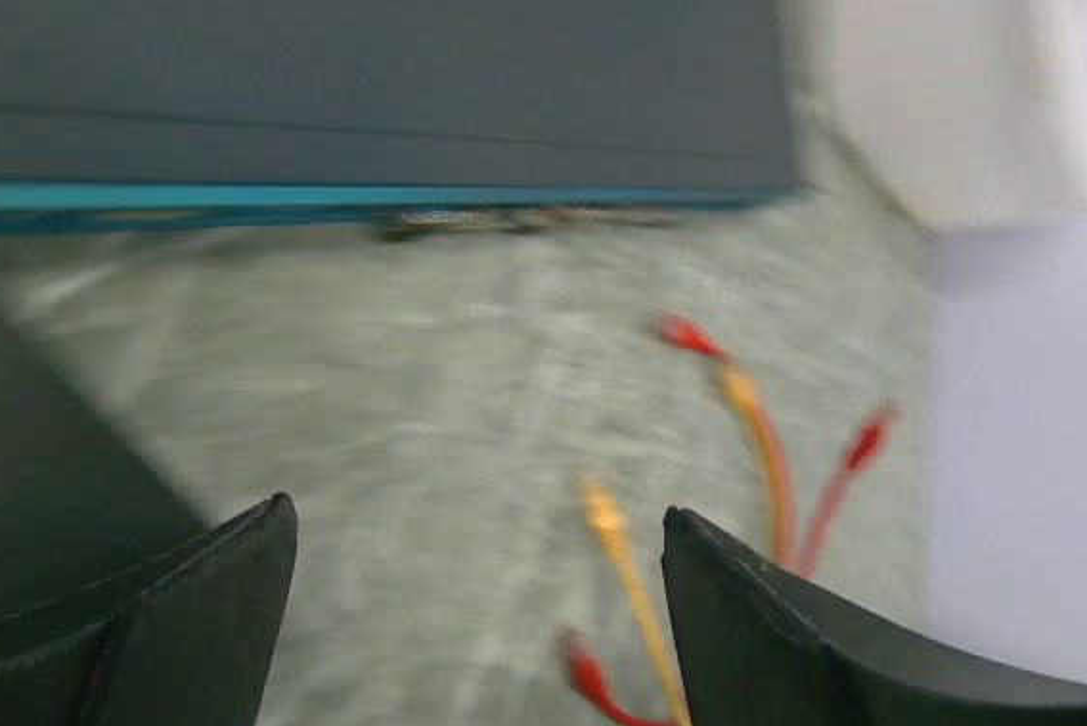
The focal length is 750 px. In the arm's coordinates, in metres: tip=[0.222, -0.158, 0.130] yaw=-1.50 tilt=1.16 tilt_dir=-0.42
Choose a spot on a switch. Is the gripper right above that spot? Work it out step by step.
Switch: at (337, 83)
Where the gripper would land: (208, 501)
Gap right in the picture: about 0.012 m
Gap up in the picture: about 0.120 m
Picture right, in the arm's axes = (cos(yaw), sin(yaw)) = (cos(-1.50), sin(-1.50)) = (0.071, -0.997)
Picture up, in the arm's axes = (-sin(yaw), cos(yaw)) = (0.997, 0.071)
Move = gap right * picture right + gap up * picture up = 0.012 * (0.071, -0.997) + 0.120 * (0.997, 0.071) = (0.120, -0.003) m
Target = tip + move = (0.222, -0.158) + (0.120, -0.003) = (0.342, -0.161) m
Length of the move = sqrt(0.120^2 + (-0.003)^2) = 0.120 m
Lined up (within 0.02 m)? 0.120 >= 0.02, so no
